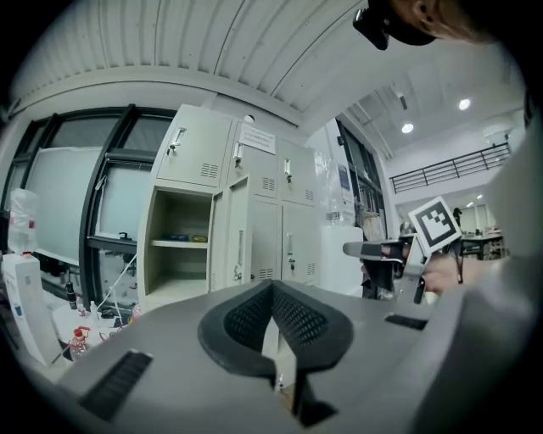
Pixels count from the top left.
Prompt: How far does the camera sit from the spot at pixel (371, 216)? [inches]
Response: 87.1

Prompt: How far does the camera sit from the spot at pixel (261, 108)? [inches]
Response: 52.5

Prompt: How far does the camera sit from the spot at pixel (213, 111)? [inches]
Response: 21.7

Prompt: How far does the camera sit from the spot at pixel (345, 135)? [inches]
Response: 127.1

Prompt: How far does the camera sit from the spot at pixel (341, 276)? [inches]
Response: 29.9

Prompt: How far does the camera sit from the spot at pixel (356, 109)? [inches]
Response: 119.1

